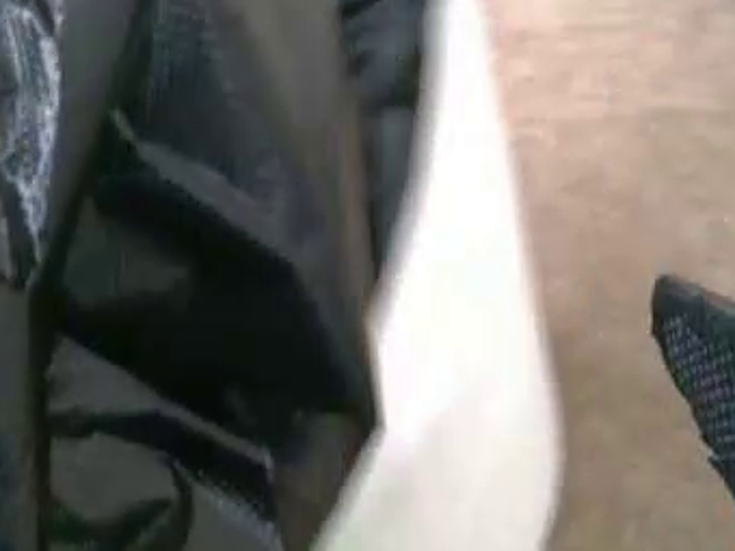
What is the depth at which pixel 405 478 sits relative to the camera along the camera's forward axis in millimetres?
276

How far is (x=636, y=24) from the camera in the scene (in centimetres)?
54.4

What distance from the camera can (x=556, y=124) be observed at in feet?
1.73

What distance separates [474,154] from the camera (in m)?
0.26

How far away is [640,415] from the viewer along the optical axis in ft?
1.31

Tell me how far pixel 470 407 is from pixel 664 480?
5.54 inches

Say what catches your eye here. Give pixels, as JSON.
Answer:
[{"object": "bag", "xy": [65, 325]}]

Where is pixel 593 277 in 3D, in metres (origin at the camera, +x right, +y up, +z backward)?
(0.134, -0.001, -0.455)

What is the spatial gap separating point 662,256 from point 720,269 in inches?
1.19

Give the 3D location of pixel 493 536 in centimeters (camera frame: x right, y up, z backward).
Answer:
(5.6, -9.0, -33.8)

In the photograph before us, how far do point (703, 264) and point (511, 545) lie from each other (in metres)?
0.18

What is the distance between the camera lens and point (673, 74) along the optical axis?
508 millimetres

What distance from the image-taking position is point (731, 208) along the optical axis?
1.451 ft

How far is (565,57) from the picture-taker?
558 millimetres
